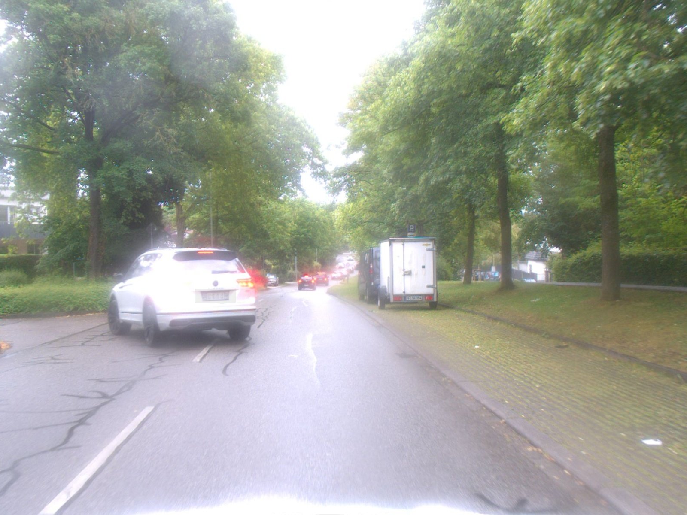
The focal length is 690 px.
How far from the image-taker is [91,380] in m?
8.74

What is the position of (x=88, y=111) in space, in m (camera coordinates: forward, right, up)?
(26.06, -9.70, 5.29)

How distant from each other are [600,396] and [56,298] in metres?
18.8

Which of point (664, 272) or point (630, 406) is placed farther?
point (664, 272)

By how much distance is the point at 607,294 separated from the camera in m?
15.0

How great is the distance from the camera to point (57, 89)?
1062 inches

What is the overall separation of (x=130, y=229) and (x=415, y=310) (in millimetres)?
16568

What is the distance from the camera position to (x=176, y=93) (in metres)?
25.3

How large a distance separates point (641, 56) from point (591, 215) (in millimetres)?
28147

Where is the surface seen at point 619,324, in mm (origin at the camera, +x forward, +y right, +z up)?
(12159, 4788, -1110)

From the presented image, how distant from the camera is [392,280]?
20450 mm

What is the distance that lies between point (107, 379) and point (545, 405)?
5262 mm

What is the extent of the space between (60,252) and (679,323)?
27.3 metres

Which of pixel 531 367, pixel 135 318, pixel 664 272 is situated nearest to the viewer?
pixel 531 367

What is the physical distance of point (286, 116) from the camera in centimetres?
2972

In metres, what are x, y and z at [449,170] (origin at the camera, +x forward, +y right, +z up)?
(13.11, 2.00, 1.56)

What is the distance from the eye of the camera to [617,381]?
8.21 metres

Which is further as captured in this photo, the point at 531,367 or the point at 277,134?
the point at 277,134

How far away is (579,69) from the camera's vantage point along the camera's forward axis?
669cm

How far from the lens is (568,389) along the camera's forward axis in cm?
778

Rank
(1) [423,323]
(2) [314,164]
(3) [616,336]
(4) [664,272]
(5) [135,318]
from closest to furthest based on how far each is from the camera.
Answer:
(3) [616,336] → (5) [135,318] → (1) [423,323] → (4) [664,272] → (2) [314,164]

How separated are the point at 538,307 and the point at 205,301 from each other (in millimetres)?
8325
